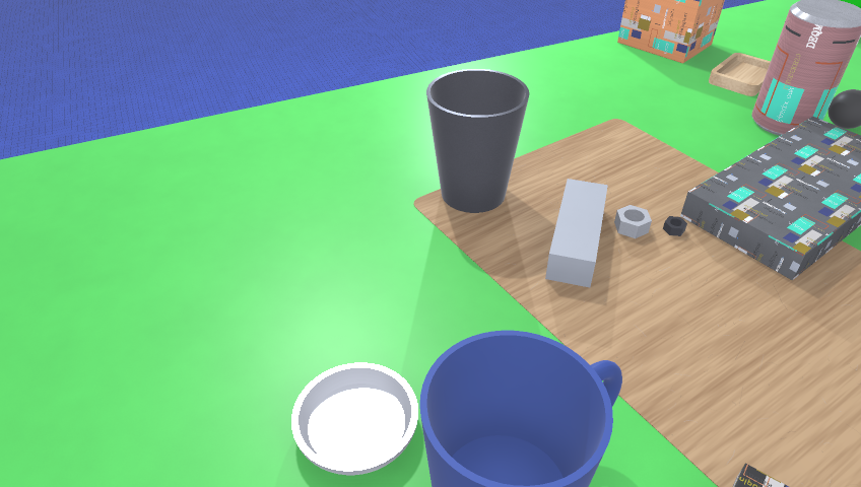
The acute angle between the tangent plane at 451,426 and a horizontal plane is 86°.
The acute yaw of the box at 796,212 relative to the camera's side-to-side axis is 37°.
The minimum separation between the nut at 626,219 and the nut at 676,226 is 0.014 meters.
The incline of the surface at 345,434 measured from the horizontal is 0°.
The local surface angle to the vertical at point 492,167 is 7°.
